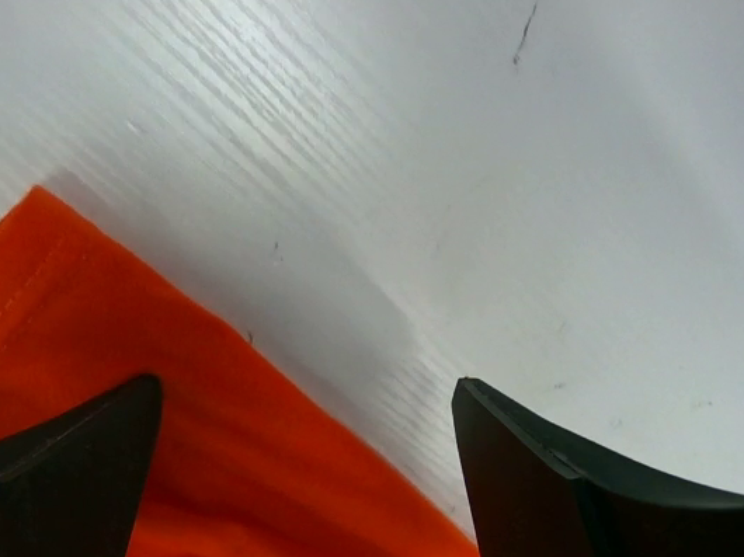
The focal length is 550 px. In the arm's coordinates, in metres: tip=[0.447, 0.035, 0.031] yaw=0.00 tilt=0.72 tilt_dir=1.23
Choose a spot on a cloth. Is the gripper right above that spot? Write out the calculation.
Cloth: pixel (281, 540)
Spot straight below the gripper: (294, 375)
Error right in the image: about -0.004 m
Error up in the image: about -0.055 m
Image right, in the arm's axes = (cos(yaw), sin(yaw)) = (cos(0.00), sin(0.00)) = (1.000, 0.000)
Image up, in the arm's axes = (-sin(yaw), cos(yaw)) = (0.000, 1.000)
Move = error right * image right + error up * image up = -0.004 * (1.000, 0.000) + (-0.055) * (0.000, 1.000) = (-0.004, -0.055) m
Goal = tip + move = (0.447, 0.035) + (-0.004, -0.055) = (0.443, -0.020) m
Length of the move = sqrt((-0.004)^2 + (-0.055)^2) = 0.055 m
Lined up (within 0.02 m)? 0.055 >= 0.02, so no
